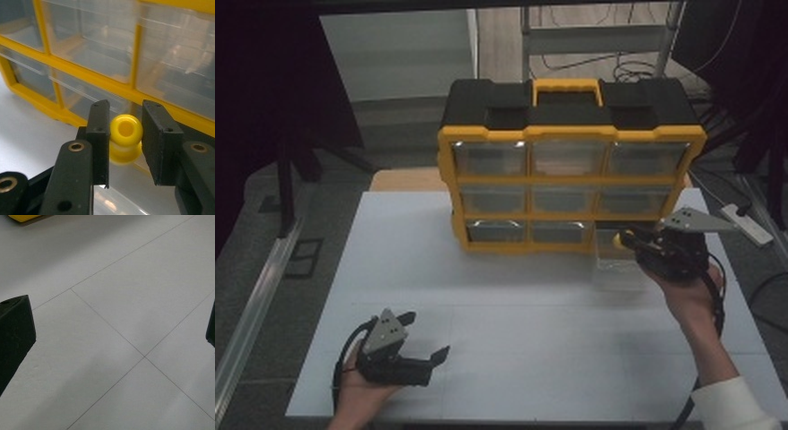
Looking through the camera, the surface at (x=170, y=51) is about 5.9 inches away.
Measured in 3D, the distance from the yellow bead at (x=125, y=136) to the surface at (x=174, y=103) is 3.9 inches.
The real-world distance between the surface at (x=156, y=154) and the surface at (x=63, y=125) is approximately 10.3 inches.
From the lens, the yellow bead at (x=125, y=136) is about 3.7 inches away.
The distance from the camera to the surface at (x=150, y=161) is 3.4 inches.
